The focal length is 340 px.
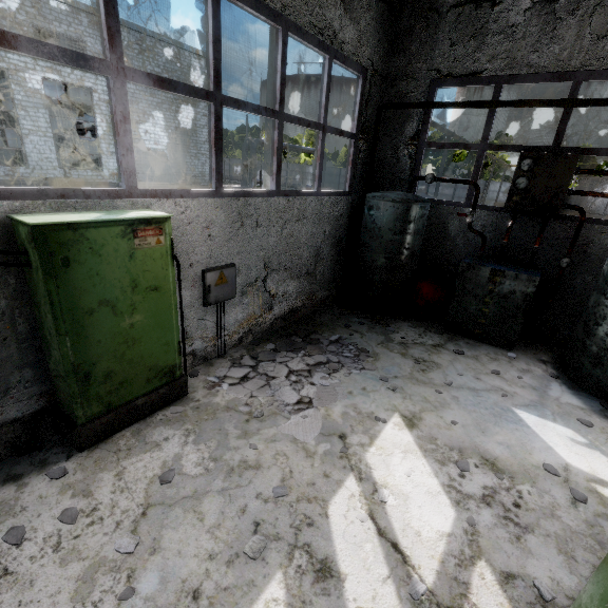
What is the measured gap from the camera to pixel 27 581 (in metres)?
2.55

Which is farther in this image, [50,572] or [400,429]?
[400,429]

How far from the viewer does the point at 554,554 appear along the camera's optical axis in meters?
3.04

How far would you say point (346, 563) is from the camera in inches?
112

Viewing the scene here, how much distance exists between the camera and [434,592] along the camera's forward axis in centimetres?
267

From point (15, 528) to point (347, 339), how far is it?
5.36 m

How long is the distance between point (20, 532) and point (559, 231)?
9.17 metres

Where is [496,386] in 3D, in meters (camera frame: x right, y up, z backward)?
(3.27, -1.42, -5.63)

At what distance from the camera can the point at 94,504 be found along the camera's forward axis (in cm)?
318

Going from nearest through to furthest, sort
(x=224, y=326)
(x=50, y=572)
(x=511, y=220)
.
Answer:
1. (x=50, y=572)
2. (x=224, y=326)
3. (x=511, y=220)

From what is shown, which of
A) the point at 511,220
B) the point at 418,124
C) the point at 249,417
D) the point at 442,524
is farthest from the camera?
the point at 418,124

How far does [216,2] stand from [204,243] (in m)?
2.86

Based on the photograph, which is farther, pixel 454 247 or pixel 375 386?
pixel 454 247

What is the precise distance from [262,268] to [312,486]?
12.4ft

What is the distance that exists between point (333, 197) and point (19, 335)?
5944 millimetres

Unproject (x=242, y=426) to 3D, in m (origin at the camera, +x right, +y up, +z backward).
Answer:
(-0.79, -1.59, -4.28)

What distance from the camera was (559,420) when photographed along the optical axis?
16.1ft

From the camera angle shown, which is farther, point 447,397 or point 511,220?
point 511,220

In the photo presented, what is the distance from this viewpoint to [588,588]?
2043 mm

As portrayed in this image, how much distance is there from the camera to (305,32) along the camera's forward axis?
5.53 metres

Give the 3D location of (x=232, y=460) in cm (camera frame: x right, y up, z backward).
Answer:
(-81, -179, -377)

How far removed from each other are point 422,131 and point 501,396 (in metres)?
5.97

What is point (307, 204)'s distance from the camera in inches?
266
